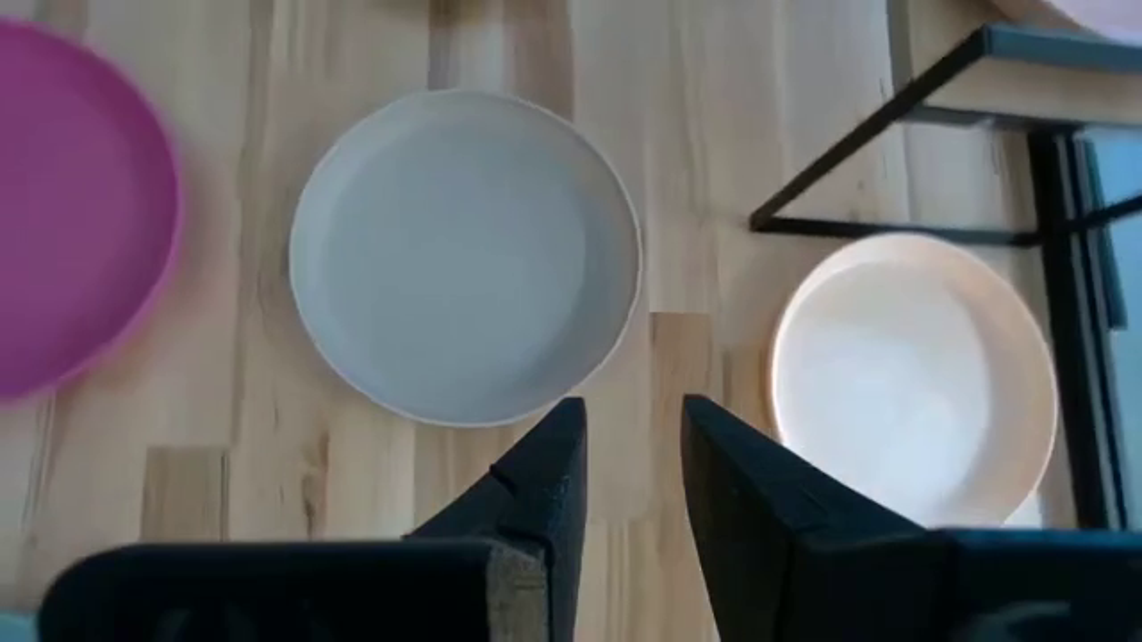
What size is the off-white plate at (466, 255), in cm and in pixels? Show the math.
True size ≈ 18.7 cm
Opposite edges: (342, 137), (584, 379)
Size in pixels = √((584 - 342)² + (379 - 137)²) = 342 px
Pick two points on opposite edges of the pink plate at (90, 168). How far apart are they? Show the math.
True size ≈ 15.9 cm
Opposite edges: (91, 54), (91, 362)
Size in pixels = 362 - 54 = 308 px
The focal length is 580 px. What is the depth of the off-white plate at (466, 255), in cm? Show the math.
Depth = focal length × true size / size in pixels = 580 × 18.7 / 342 = 31.7 cm
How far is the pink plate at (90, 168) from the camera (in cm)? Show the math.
Depth = focal length × true size / size in pixels = 580 × 15.9 / 308 = 29.9 cm
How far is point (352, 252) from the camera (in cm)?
31.9
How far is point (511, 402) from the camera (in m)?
0.319
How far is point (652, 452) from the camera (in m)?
0.332
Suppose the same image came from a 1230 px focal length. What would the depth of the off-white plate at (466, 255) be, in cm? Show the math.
Depth = focal length × true size / size in pixels = 1230 × 18.7 / 342 = 67.3 cm
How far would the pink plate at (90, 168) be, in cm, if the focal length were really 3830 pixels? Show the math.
Depth = focal length × true size / size in pixels = 3830 × 15.9 / 308 = 197.7 cm
